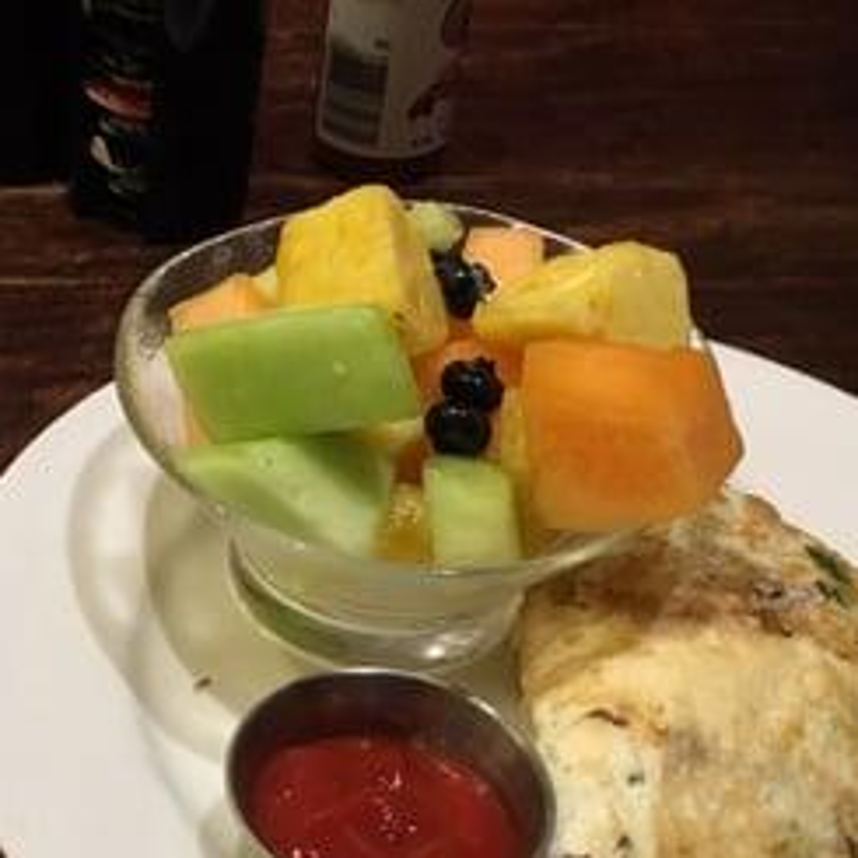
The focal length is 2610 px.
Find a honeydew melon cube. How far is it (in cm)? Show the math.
Position in the image: (292, 372)
Opposite edges: (176, 376), (411, 369)
Span in pixels = sqrt((411 - 176)^2 + (376 - 369)^2) = 235 px
Actual span: about 4.5 cm
Distance = focal length * actual span / span in pixels = 2610 * 4.5 / 235 = 50.0 cm
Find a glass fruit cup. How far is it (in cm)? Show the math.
Position in the image: (320, 572)
Opposite edges: (134, 292), (464, 663)
Span in pixels = sqrt((464 - 134)^2 + (663 - 292)^2) = 497 px
Actual span: about 10.4 cm
Distance = focal length * actual span / span in pixels = 2610 * 10.4 / 497 = 54.6 cm
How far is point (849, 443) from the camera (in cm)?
59.5
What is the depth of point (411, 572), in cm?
50.6
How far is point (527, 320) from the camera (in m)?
0.519
